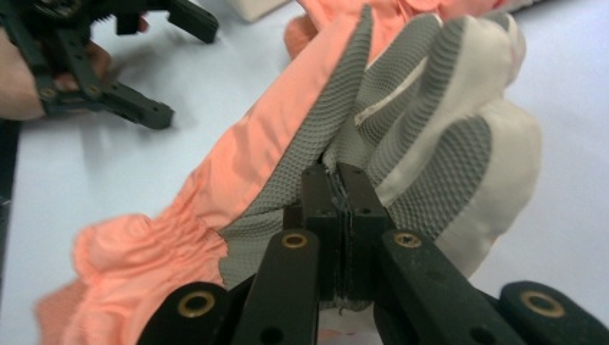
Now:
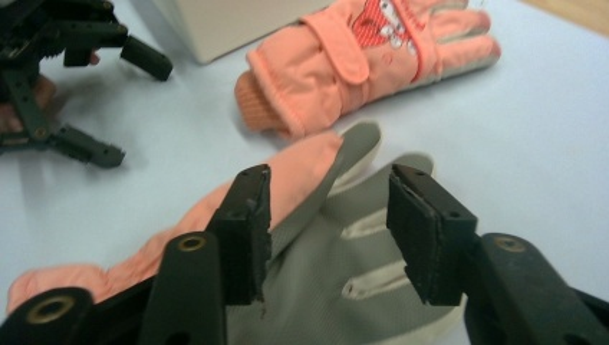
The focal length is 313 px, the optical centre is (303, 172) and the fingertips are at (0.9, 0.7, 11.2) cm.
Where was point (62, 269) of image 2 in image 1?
[114, 221]
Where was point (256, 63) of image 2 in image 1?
[305, 0]
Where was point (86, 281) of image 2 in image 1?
[136, 226]
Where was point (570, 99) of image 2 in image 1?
out of view
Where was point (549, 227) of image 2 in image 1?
out of view
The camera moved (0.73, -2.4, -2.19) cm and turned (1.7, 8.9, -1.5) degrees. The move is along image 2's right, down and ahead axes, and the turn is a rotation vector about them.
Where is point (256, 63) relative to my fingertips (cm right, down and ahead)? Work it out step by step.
Match in image 1: (305, 0)
Lens distortion: small
With the camera's turn undone = (305, 0) rotated by (-1.7, -8.9, 1.5) degrees = (261, 10)
Disparity in y = 10 − 63 = -53 px
Pixels from centre = 10 − 172 = -162 px
Depth = (focal length × move down − pixels from centre × move ahead) ÷ disparity = (313 × (-2.4) − (-162) × (-2.19)) ÷ (-53) = (-751.2 − 354.78) ÷ (-53) = -1105.98 ÷ (-53) = 20.9 cm
Right of the camera = (x − centre x) × depth ÷ focal length = (256 − 303) × 20.9 ÷ 313 = -3.1 cm
Down from the camera = (y − centre y) × depth ÷ focal length = (63 − 172) × 20.9 ÷ 313 = -7.3 cm
From the fingertips = (right, down, depth) − fingertips = (-3.1, -7.3, 20.9) − (0.9, 0.7, 11.2) = (-4.0, -8.0, 9.7) cm
Would the fingertips close on that exact spot? no
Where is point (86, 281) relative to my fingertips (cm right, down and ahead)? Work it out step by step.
Match in image 1: (136, 226)
Lens distortion: small
With the camera's turn undone = (136, 226) rotated by (-1.7, -8.9, 1.5) degrees = (64, 236)
Disparity in y = 236 − 281 = -45 px
Pixels from centre = 236 − 172 = 64 px
Depth = (focal length × move down − pixels from centre × move ahead) ÷ disparity = (313 × (-2.4) − 64 × (-2.19)) ÷ (-45) = (-751.2 − (-140.16)) ÷ (-45) = -611.04 ÷ (-45) = 13.6 cm
Right of the camera = (x − centre x) × depth ÷ focal length = (86 − 303) × 13.6 ÷ 313 = -9.4 cm
Down from the camera = (y − centre y) × depth ÷ focal length = (281 − 172) × 13.6 ÷ 313 = 4.7 cm
From the fingertips = (right, down, depth) − fingertips = (-9.4, 4.7, 13.6) − (0.9, 0.7, 11.2) = (-10.3, 4.0, 2.4) cm
Would the fingertips close on that exact spot? no
